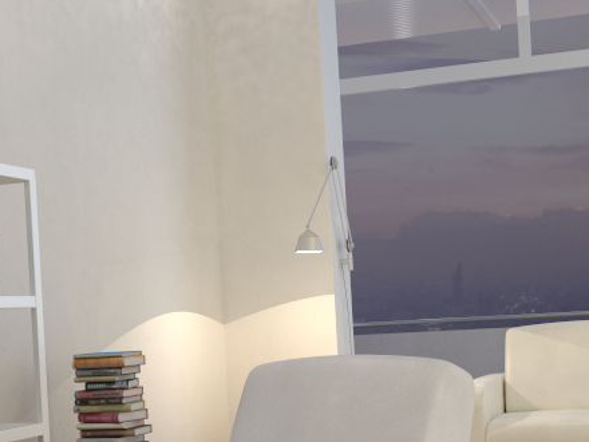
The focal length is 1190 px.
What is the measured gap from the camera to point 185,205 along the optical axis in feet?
22.2

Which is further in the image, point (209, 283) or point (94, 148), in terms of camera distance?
point (209, 283)

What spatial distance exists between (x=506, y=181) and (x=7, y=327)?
10600 mm

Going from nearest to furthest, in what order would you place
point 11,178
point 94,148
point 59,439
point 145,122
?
point 11,178 < point 59,439 < point 94,148 < point 145,122

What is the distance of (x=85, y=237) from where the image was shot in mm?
5636

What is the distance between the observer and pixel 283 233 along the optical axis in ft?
23.1

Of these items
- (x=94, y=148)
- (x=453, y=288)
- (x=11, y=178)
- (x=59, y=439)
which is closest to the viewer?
(x=11, y=178)

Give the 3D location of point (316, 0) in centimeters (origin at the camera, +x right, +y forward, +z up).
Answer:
(13, 707, 128)

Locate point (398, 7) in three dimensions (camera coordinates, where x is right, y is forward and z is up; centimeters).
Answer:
(87, 1005, 177)

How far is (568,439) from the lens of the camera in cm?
587

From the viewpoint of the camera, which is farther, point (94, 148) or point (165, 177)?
point (165, 177)

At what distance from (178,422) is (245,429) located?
3.46 meters

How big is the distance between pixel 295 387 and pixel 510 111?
12310 mm

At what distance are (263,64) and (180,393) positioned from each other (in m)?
2.04

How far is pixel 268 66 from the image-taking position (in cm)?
714

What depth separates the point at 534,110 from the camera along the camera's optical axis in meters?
15.0

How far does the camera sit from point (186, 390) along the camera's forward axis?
6565 mm

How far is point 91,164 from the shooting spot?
576cm

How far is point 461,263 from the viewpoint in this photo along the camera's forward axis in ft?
47.4

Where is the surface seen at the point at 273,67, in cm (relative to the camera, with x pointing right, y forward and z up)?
(-12, 713, 90)

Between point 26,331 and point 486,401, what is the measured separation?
2428 mm

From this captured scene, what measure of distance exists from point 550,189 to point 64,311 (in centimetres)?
1055

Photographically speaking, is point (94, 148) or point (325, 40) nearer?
point (94, 148)
